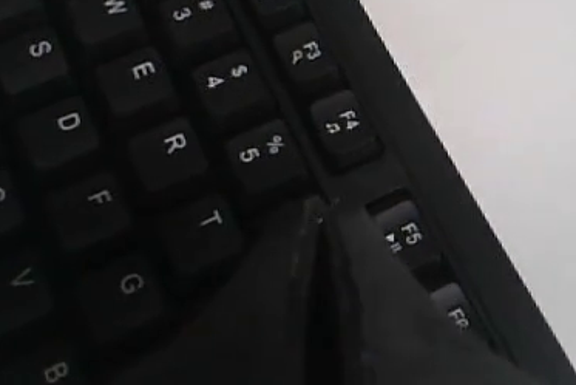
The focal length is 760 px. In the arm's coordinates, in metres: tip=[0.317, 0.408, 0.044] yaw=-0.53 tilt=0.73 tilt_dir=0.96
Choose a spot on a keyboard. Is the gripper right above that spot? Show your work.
Keyboard: at (99, 45)
Going straight down, the gripper lands at: (297, 318)
Gap right in the picture ≈ -0.048 m
Gap up in the picture ≈ 0.061 m
Picture right, in the arm's axes = (cos(yaw), sin(yaw)) = (cos(-0.53), sin(-0.53)) = (0.863, -0.506)
Picture up, in the arm's axes = (-sin(yaw), cos(yaw)) = (0.506, 0.863)
Move = gap right × picture right + gap up × picture up = -0.048 × (0.863, -0.506) + 0.061 × (0.506, 0.863) = (-0.011, 0.077) m
New position = tip + move = (0.317, 0.408) + (-0.011, 0.077) = (0.306, 0.485) m
Length of the move = √((-0.011)² + 0.077²) = 0.078 m
Lined up (within 0.02 m)? 0.078 ≥ 0.02, so no
